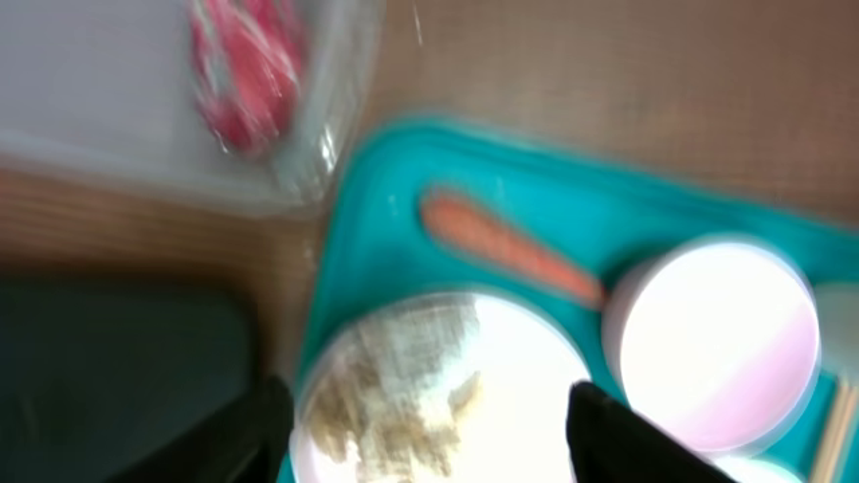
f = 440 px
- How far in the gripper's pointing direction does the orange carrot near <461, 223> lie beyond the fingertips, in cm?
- Still 14.9 cm.
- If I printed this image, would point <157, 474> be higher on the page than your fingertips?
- No.
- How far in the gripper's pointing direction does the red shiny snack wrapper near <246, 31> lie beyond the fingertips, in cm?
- Still 17.7 cm.
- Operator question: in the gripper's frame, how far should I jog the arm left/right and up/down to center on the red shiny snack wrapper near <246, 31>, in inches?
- The sideways and vertical offset from the gripper's axis to the red shiny snack wrapper near <246, 31> is 3.7 in left and 2.8 in up.
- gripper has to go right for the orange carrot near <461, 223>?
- yes
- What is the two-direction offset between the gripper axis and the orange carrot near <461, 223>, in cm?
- The in-plane displacement from the gripper axis to the orange carrot near <461, 223> amounts to 1.7 cm right and 2.4 cm down.
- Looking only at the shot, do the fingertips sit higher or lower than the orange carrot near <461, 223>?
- In the shot, the fingertips appear lower than the orange carrot near <461, 223>.
